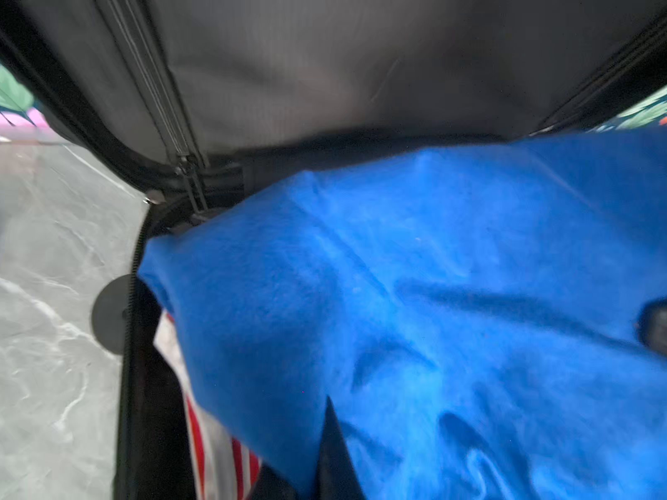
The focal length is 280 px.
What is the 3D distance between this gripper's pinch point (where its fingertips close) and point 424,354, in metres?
0.077

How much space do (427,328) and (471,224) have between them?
0.056 metres

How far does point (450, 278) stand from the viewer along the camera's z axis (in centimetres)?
15.3

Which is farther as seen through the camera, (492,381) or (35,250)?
(35,250)

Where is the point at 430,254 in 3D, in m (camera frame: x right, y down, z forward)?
(0.049, 0.002, 0.148)

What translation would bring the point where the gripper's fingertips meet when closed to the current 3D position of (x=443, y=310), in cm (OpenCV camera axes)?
(6.5, -2.2, 5.8)

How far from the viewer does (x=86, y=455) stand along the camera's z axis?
193 mm

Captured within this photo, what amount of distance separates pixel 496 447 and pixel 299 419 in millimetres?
125

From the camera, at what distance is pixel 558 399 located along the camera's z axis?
0.142 meters

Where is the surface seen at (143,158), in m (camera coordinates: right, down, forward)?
(-0.120, -0.054, 0.167)

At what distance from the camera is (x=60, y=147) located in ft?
0.880

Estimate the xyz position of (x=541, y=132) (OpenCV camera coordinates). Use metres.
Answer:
(0.177, -0.094, 0.256)

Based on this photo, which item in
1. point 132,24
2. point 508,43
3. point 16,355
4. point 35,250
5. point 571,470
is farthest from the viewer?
point 35,250

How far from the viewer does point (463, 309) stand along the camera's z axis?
0.153 metres

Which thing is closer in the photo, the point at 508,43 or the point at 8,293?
the point at 508,43

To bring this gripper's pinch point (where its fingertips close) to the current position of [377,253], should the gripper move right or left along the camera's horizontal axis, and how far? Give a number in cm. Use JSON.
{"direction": "right", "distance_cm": 3.0}

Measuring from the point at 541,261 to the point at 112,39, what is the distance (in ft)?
0.735

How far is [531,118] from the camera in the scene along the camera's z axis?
238 mm

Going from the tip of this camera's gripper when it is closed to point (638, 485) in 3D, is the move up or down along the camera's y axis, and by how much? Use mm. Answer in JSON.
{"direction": "down", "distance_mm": 45}

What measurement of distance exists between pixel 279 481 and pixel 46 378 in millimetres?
263

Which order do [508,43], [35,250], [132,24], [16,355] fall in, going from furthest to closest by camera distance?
[35,250]
[16,355]
[508,43]
[132,24]

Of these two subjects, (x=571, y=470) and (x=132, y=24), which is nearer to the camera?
(x=132, y=24)

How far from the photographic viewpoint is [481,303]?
153mm

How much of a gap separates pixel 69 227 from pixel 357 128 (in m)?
0.274

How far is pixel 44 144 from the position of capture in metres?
0.266

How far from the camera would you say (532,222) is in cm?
15.2

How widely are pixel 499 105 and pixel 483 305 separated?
14.7 centimetres
